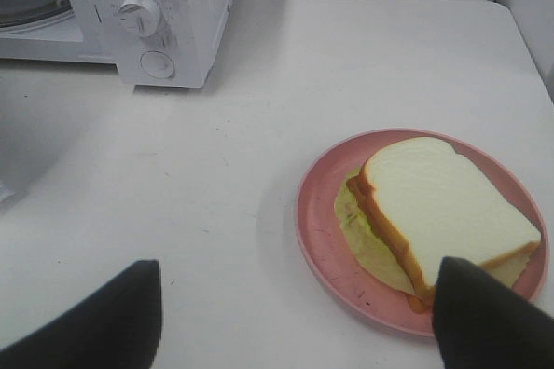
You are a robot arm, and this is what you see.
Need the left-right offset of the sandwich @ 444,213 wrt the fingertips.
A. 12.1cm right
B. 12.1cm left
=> A
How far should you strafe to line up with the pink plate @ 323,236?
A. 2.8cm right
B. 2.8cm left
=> A
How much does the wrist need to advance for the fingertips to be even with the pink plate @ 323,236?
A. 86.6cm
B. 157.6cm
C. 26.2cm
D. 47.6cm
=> C
